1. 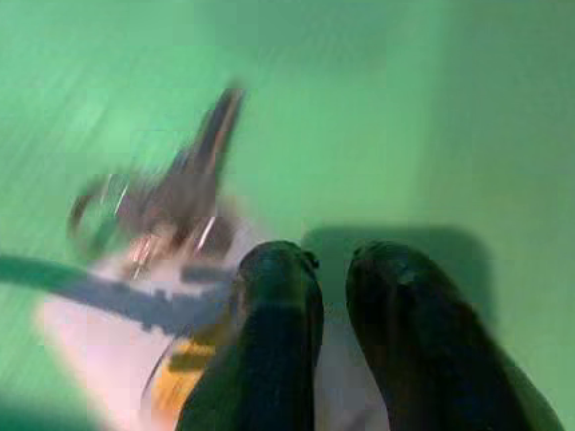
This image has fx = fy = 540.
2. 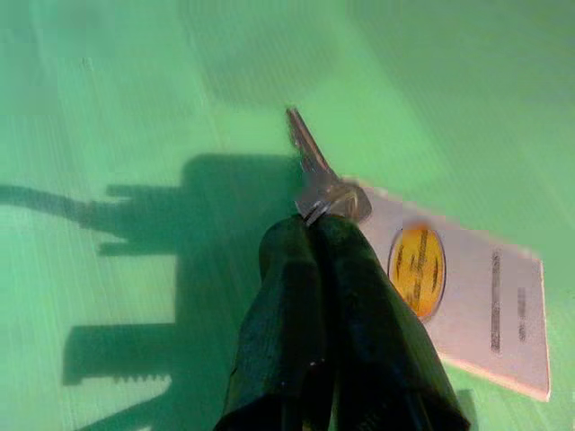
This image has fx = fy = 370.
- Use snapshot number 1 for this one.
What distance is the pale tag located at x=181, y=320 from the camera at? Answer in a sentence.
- In camera coordinates, the pale tag located at x=181, y=320 has a depth of 11.1cm.
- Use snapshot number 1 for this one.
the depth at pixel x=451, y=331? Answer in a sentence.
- The estimated depth of pixel x=451, y=331 from the camera is 7.1cm.
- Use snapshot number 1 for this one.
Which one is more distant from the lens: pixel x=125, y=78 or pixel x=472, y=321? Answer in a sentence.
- Between pixel x=125, y=78 and pixel x=472, y=321, the greater distance from the camera belongs to pixel x=125, y=78.
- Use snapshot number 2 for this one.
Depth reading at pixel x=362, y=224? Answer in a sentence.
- Pixel x=362, y=224 sits 11.4cm from the camera.
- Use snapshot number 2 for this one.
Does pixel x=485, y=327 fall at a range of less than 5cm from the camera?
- No
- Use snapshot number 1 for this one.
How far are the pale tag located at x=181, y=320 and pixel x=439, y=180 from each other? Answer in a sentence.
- The direct distance between the pale tag located at x=181, y=320 and pixel x=439, y=180 works out to 7.0cm.
